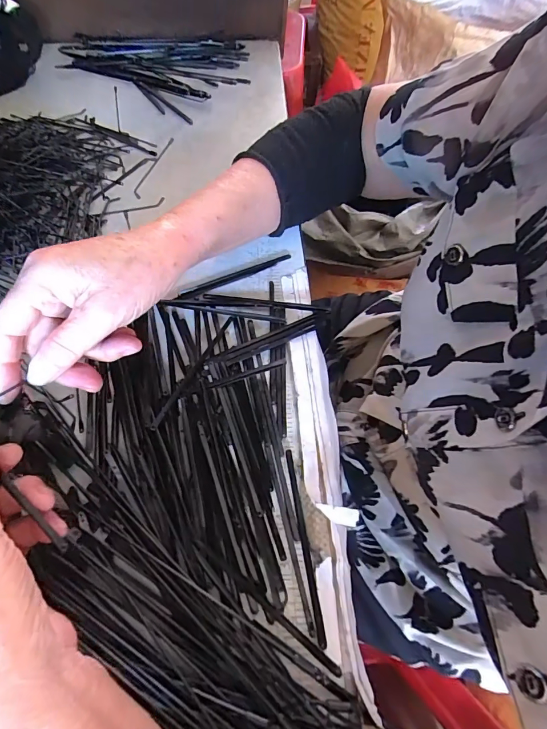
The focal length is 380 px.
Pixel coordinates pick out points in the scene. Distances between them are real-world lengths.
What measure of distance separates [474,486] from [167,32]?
57.3cm

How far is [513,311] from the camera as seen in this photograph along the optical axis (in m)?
0.215

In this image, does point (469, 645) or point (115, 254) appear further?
point (469, 645)

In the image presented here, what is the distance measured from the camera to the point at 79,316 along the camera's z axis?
196mm

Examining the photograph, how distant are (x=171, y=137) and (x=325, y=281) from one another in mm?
434

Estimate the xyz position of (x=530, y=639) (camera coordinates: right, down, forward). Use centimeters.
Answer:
(11.2, 11.8, 20.7)

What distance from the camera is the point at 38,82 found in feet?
1.201

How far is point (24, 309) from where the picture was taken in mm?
190

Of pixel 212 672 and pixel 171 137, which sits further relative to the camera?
pixel 171 137

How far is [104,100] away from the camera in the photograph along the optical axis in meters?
0.368

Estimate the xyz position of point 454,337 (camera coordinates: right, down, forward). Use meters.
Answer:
(0.108, -0.020, 0.247)

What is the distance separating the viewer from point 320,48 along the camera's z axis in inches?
55.48

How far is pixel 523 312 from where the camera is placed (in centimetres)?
21.1

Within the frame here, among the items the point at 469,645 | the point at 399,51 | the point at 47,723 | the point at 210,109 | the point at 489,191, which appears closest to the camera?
the point at 47,723

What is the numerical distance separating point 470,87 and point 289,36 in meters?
1.034

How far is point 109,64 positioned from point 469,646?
64.0cm

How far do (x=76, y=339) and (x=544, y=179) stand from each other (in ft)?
0.850

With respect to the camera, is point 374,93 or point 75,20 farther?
point 75,20

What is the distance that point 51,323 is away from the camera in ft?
0.689

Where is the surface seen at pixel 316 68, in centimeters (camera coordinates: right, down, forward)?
(17.5, -125.0, 146.1)

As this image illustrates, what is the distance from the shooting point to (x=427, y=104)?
238mm

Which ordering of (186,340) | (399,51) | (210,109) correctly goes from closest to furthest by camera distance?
(186,340) < (210,109) < (399,51)

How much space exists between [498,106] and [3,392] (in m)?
0.306
